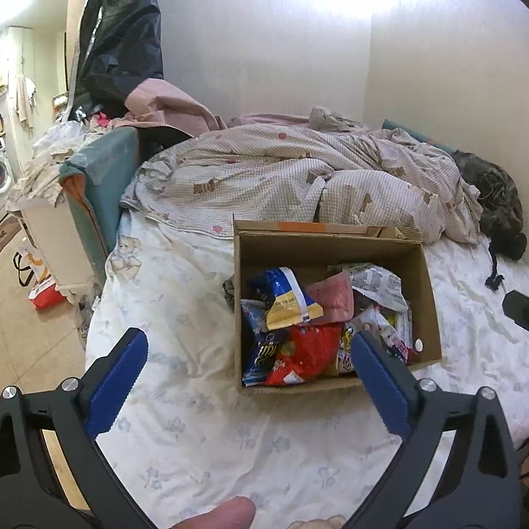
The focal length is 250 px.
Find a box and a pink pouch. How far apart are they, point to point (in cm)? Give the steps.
Box: pixel (304, 247), depth: about 32.8 cm
Pink pouch: pixel (333, 292), depth: about 30.2 cm
Gap across the image: about 6.7 cm
Depth gap = 32.8 - 30.2 = 2.6 cm
Distance = sqrt(gap across the image^2 + depth gap^2) = sqrt(6.7^2 + 2.6^2) = 7.2 cm
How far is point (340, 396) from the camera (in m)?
0.294
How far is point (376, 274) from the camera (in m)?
0.311
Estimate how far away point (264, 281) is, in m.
0.308
